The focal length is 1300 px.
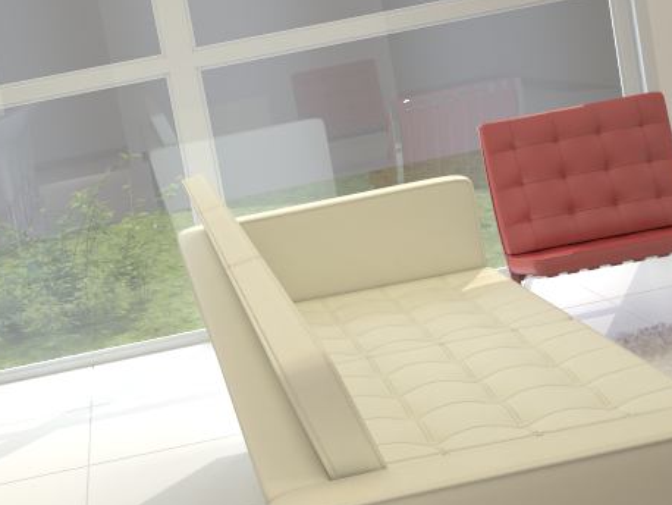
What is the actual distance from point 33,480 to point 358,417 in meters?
2.73

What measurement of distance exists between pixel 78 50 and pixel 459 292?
2.26 meters

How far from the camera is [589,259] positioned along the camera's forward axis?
4.45m

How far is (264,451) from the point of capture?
78.9 inches

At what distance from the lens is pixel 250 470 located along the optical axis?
13.4 feet

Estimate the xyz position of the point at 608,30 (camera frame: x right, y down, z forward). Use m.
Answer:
(1.20, -0.99, 5.83)

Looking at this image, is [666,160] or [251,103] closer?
[666,160]

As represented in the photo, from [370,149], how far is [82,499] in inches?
89.8

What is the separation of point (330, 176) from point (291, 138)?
245mm

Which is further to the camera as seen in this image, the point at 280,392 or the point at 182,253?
the point at 182,253

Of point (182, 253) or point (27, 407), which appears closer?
point (182, 253)

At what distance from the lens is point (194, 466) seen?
13.8ft

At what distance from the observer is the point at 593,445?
180cm

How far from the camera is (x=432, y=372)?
3.26 m

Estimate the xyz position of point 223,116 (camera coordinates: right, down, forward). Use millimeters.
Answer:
(-487, -589, 5596)

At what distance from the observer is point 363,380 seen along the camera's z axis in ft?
10.7

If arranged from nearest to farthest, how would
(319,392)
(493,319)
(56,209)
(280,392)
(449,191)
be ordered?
(319,392) → (280,392) → (493,319) → (449,191) → (56,209)

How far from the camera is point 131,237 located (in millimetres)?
5617

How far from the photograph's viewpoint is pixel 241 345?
8.63 ft

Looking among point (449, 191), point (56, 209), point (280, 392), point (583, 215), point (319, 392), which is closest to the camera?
point (319, 392)

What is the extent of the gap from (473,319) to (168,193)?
89.0 inches

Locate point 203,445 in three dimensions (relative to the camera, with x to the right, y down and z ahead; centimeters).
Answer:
(-45, 65, 438)

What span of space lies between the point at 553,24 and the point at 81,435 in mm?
2735
